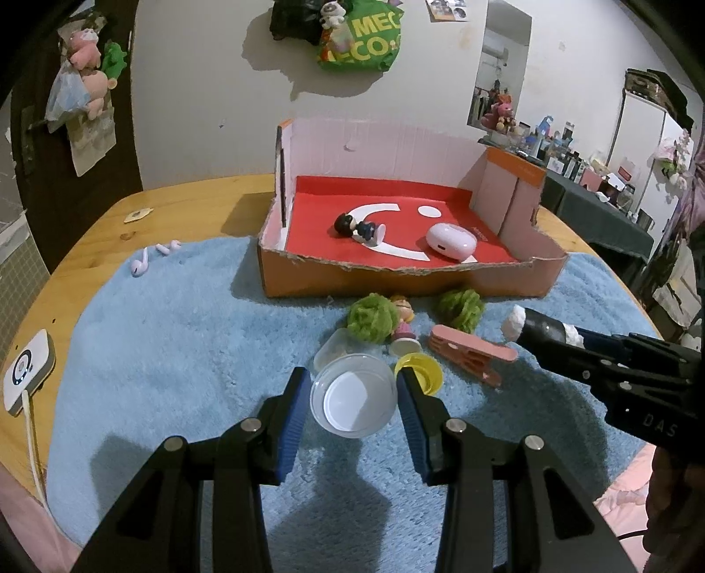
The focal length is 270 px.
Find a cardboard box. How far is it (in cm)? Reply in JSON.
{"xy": [502, 186], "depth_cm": 29.5}
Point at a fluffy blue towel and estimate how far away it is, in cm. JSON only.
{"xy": [182, 349], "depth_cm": 16.1}
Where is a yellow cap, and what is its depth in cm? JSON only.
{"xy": [429, 374], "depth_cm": 16.1}
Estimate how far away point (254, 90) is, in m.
0.89
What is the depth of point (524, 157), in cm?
91.1
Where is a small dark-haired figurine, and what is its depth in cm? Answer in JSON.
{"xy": [346, 225], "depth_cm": 26.1}
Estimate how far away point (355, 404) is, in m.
0.12
